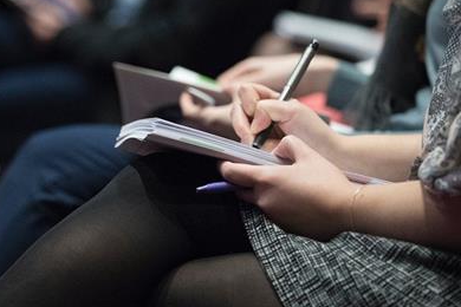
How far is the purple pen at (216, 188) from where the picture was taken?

Estimated at 153.0 centimeters.

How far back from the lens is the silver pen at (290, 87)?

Depth: 163.0 centimeters.

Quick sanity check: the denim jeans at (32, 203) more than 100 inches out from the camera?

no

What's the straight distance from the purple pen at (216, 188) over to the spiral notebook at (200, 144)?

Roughly 6.0 centimeters in a straight line.

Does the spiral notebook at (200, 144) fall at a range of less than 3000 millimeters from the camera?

yes

